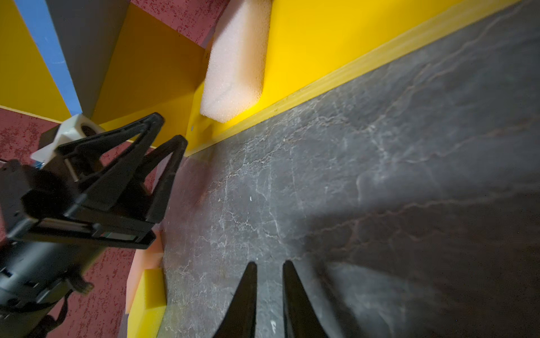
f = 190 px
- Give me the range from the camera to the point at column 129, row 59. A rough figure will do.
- 28 centimeters.
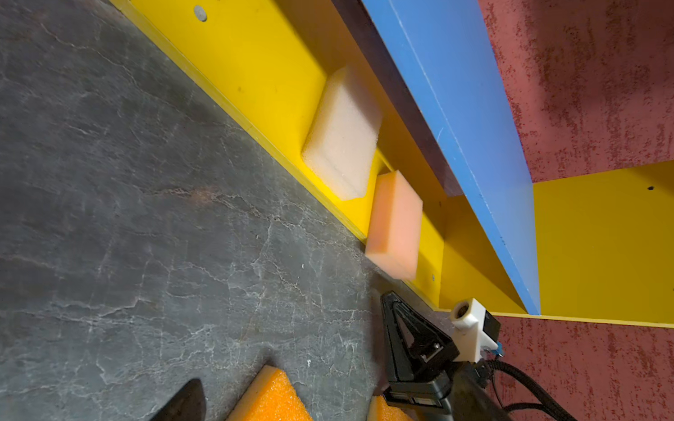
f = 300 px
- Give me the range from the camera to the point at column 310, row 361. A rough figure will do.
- 27 centimeters.
